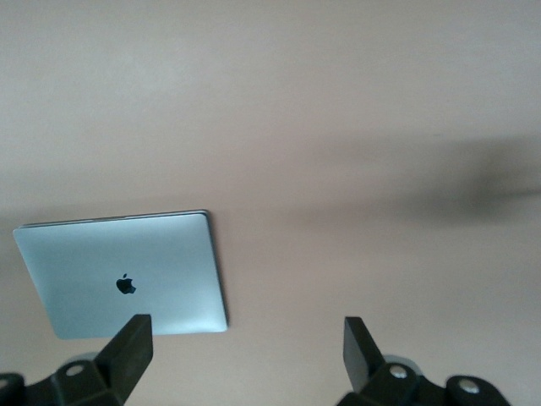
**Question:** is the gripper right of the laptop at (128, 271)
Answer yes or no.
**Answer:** Yes

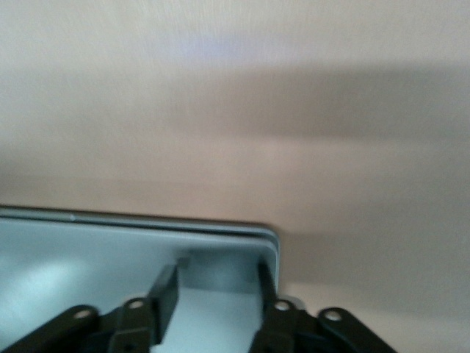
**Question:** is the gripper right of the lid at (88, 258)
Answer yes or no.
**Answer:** Yes

